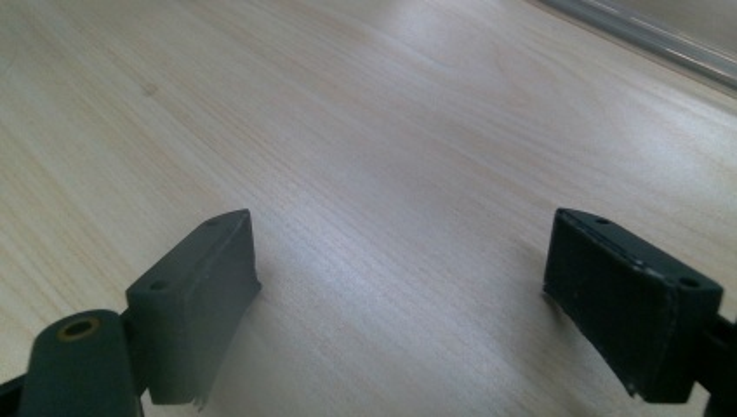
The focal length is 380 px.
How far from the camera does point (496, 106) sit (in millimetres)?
134

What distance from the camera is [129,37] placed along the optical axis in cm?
15.4

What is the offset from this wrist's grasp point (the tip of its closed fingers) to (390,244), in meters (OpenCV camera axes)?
(-0.002, 0.004, -0.003)

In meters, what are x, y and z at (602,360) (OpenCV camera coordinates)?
(0.058, 0.038, 0.094)

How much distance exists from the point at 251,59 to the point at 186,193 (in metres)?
0.06

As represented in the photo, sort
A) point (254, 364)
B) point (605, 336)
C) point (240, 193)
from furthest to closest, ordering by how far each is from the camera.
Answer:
point (240, 193) → point (254, 364) → point (605, 336)

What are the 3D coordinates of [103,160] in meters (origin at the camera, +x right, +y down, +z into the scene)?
(-0.087, -0.016, 0.124)

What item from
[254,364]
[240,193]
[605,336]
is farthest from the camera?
[240,193]

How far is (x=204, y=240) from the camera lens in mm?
74

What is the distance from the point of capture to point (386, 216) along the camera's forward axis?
113mm

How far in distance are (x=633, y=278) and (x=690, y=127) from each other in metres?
0.10

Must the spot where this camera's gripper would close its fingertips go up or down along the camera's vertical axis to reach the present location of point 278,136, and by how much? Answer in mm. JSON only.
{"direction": "up", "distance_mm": 31}

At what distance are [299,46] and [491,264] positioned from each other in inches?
4.34

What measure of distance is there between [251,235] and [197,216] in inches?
1.43

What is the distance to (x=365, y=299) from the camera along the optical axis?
0.10 metres

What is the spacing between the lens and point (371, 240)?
110mm

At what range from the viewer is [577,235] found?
7.8cm

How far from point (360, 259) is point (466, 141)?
0.06m

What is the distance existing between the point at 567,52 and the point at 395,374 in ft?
0.44

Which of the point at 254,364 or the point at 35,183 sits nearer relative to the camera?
the point at 254,364

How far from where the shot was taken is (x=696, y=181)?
0.388ft

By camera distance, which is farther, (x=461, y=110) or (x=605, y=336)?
(x=461, y=110)

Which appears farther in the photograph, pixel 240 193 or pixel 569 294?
pixel 240 193

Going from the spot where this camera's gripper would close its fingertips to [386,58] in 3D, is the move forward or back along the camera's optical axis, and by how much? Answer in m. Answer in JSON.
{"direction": "forward", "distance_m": 0.034}

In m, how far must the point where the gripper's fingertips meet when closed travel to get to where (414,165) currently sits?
0.02

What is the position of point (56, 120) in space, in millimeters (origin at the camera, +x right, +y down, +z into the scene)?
(-110, -31, 132)

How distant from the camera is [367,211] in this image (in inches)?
4.49
